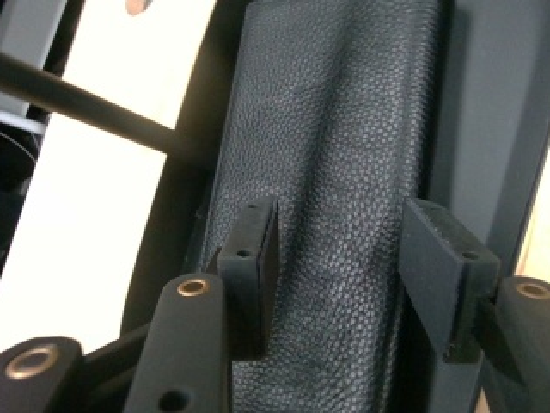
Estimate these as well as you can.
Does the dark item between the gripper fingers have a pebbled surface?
Yes, its surface has a pebbled, leather-like grain.
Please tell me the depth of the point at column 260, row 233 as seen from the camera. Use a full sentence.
The point at column 260, row 233 appears at a camera distance of 86 mm.
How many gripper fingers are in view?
Two.
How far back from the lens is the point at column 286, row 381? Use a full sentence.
The depth of the point at column 286, row 381 is 142 mm.
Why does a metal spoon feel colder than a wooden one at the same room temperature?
Metal conducts heat away from your hand faster than wood does.
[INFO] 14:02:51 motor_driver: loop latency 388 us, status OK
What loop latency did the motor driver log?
388 us.
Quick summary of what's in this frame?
A wrist-camera view of two black gripper fingers over a long, black, leather-look item, with pale surfaces to either side.
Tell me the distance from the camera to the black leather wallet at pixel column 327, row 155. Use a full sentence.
Relative to the camera, the black leather wallet at pixel column 327, row 155 sits at a depth of 150 mm.
